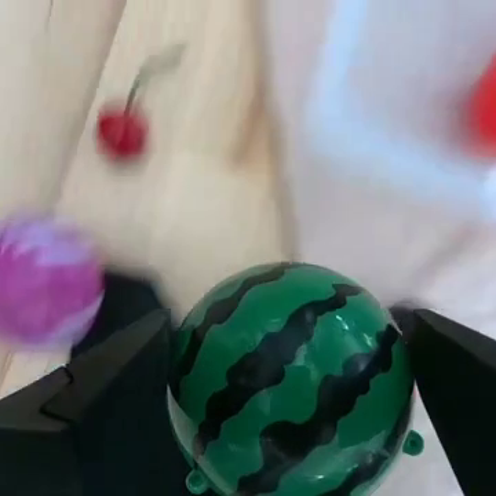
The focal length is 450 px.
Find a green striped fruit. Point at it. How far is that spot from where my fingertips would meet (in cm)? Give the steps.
Where the fingertips would meet: pixel (299, 328), depth ≈ 10.9 cm
Green striped fruit: pixel (291, 383), depth ≈ 8.8 cm
Ahead = object depth − fingertip depth = 8.8 − 10.9 = -2.1 cm
Right of the fingertips ≈ -0.3 cm
Down from the fingertips ≈ 0.7 cm
Total distance = √(ahead² + right² + down²) = √((-2.1)² + (-0.3)² + 0.7²) = 2.2 cm
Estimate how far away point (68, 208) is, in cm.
21.0
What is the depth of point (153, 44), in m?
0.221
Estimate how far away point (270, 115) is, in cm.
23.1
